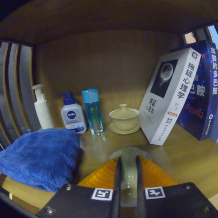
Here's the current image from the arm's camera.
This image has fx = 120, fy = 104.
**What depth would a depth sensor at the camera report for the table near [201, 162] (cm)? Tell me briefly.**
Somewhere near 14.2cm.

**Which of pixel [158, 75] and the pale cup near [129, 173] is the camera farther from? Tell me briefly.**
I think pixel [158, 75].

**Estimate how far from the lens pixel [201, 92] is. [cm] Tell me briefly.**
Its depth is about 19.3cm.

